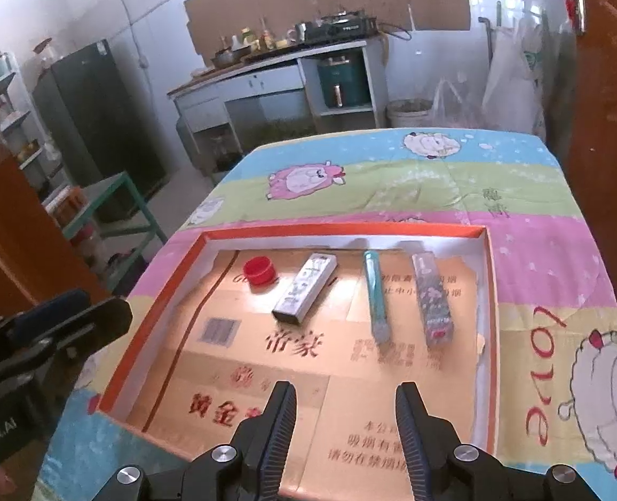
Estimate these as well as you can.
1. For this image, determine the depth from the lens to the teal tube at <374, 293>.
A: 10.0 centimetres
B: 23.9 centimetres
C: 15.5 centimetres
B
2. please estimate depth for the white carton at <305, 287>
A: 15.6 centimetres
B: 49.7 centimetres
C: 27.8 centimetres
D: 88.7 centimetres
C
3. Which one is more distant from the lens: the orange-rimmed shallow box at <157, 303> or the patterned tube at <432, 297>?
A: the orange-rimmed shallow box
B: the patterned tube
A
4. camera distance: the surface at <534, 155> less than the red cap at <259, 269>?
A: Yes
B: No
B
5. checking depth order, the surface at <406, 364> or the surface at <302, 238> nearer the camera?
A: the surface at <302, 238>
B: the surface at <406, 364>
B
